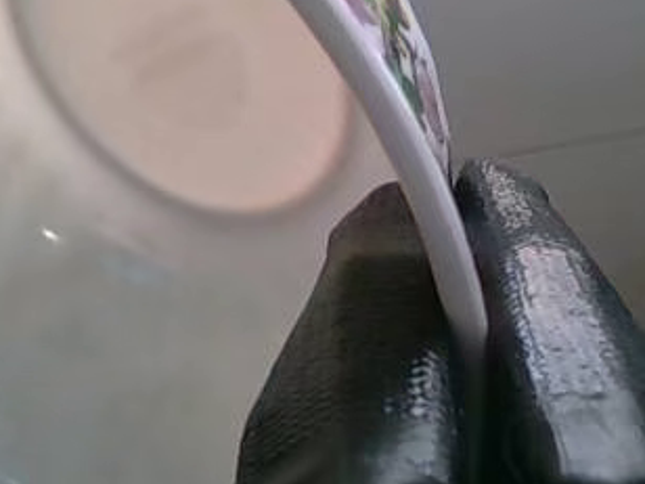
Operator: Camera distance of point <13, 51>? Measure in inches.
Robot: 6.2 in
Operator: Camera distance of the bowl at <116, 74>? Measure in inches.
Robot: 6.3 in
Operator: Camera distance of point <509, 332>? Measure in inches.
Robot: 2.6 in
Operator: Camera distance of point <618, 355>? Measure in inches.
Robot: 2.5 in
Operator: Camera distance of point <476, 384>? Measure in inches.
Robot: 2.7 in
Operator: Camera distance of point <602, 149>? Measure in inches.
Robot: 15.2 in
